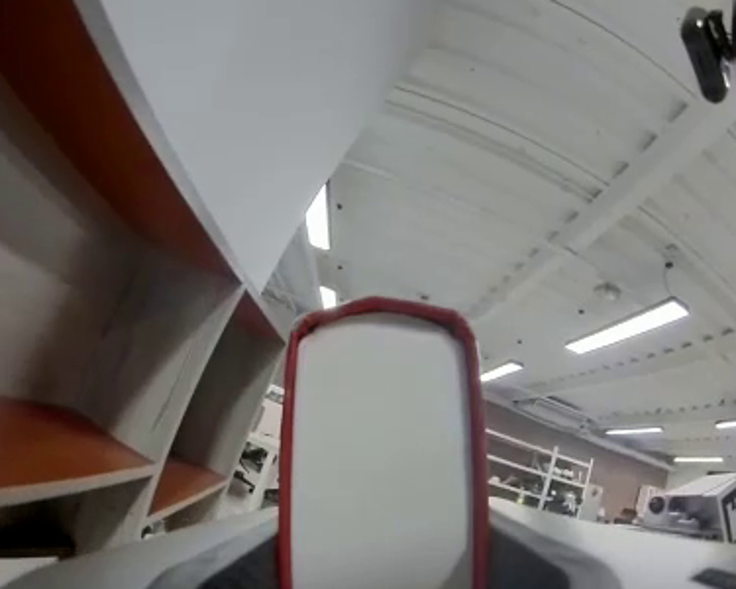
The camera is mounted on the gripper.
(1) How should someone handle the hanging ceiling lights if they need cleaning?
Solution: Switch them off and let them cool first
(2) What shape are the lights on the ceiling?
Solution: They are long, narrow rectangles.
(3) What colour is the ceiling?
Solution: White
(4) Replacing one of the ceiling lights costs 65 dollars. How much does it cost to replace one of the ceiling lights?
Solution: It costs 65 dollars.
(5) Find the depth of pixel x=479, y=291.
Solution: About 297 cm.
